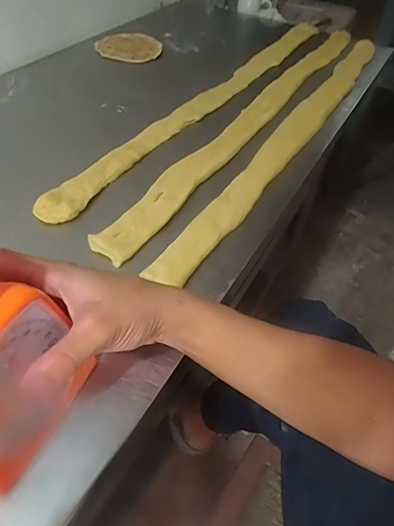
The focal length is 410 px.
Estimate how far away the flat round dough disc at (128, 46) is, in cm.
85.2
